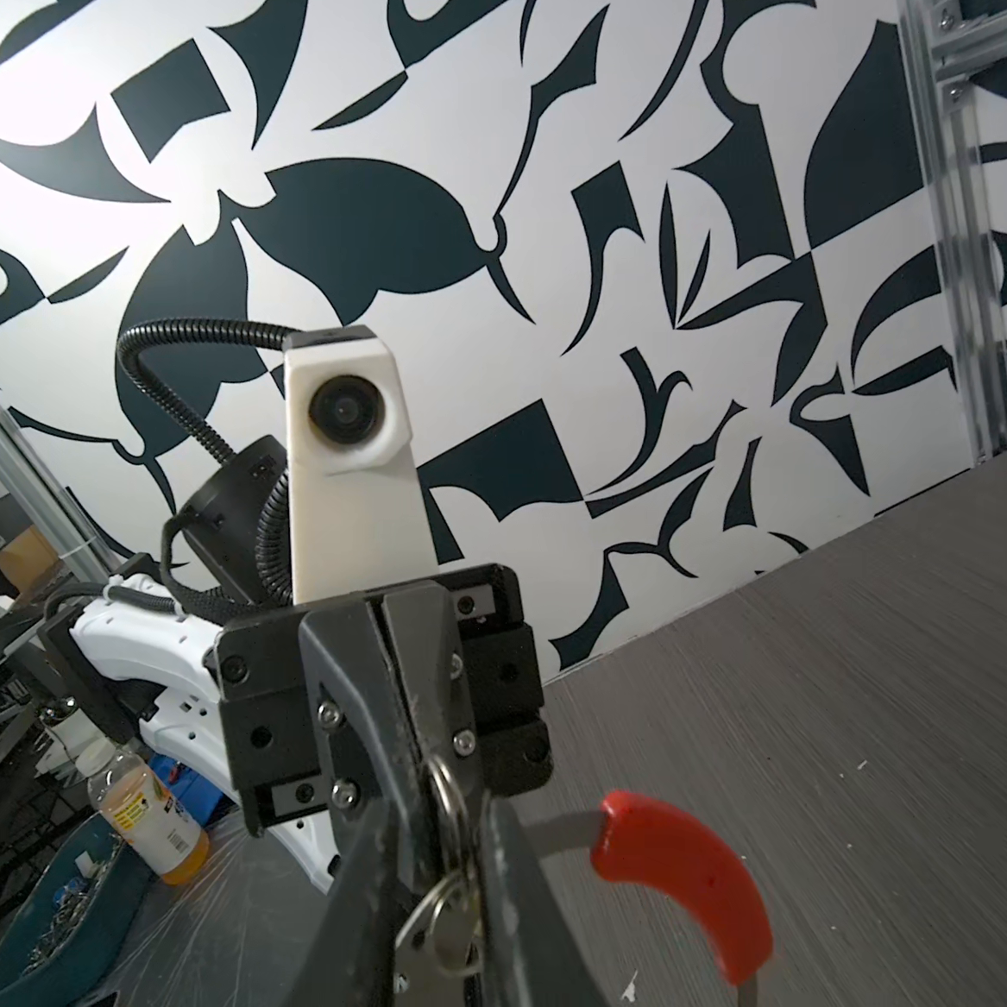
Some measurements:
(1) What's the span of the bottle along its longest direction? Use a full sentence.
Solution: Physically, the bottle is about 202 millimeters in length.
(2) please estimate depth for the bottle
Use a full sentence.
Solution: The camera sees the bottle at a depth of 696 millimeters.
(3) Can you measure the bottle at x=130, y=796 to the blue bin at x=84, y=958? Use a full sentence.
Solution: Going straight from the bottle at x=130, y=796 to the blue bin at x=84, y=958 covers 154 millimeters.
